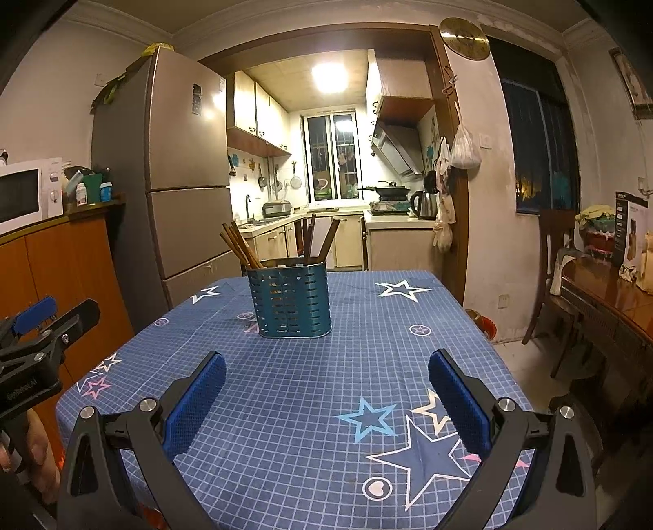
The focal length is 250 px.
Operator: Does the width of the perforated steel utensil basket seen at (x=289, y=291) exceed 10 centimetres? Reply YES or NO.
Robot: YES
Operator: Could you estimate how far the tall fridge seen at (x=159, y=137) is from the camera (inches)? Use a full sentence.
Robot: The tall fridge seen at (x=159, y=137) appears at a camera distance of 28.0 inches.
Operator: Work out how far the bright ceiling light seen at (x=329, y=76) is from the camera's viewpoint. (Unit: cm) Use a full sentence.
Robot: The bright ceiling light seen at (x=329, y=76) lies at roughly 200.0 centimetres from the camera.
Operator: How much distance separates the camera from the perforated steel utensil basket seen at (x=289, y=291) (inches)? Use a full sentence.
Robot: Relative to the camera, the perforated steel utensil basket seen at (x=289, y=291) sits at a depth of 17.3 inches.
